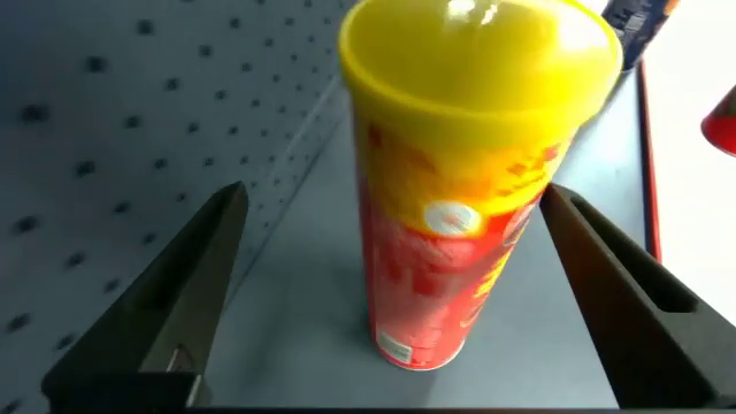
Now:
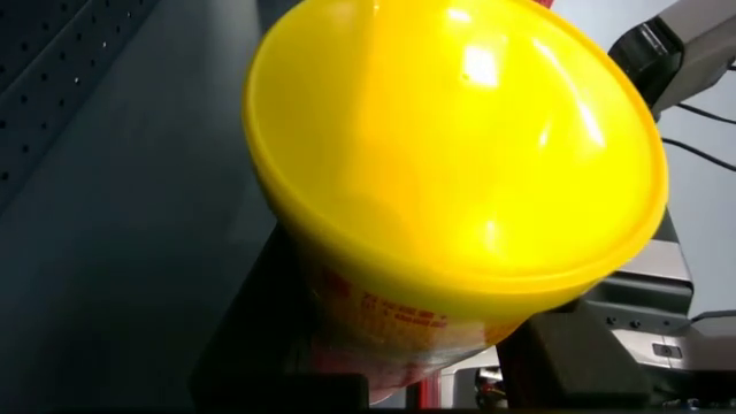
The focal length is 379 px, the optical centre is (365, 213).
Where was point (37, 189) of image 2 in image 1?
[300, 216]
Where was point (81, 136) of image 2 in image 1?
[330, 172]
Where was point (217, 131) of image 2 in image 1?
hidden
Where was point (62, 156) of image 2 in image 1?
[317, 189]
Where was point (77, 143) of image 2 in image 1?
[328, 178]
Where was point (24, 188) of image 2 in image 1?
[291, 214]
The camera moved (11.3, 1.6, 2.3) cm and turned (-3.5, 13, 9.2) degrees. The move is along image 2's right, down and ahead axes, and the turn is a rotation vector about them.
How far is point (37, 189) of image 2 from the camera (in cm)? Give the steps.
Match in image 1: (300, 216)
Lens distortion: small
With the camera's turn undone = (300, 216) rotated by (3.5, -13, -9.2) degrees = (206, 211)
Disparity in x = 206 − 37 = 169 px
Pixels from centre = 206 − 365 = -159 px
Depth = (focal length × move right − pixels from centre × move ahead) / disparity = (379 × 11.3 − (-159) × 2.3) / 169 = (4282.7 − (-365.7)) / 169 = 4648.4 / 169 = 27.5 cm
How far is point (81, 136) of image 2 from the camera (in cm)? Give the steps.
Match in image 1: (330, 172)
Lens distortion: small
With the camera's turn undone = (330, 172) rotated by (3.5, -13, -9.2) degrees = (231, 159)
Disparity in x = 231 − 81 = 150 px
Pixels from centre = 231 − 365 = -134 px
Depth = (focal length × move right − pixels from centre × move ahead) / disparity = (379 × 11.3 − (-134) × 2.3) / 150 = (4282.7 − (-308.2)) / 150 = 4590.9 / 150 = 30.6 cm
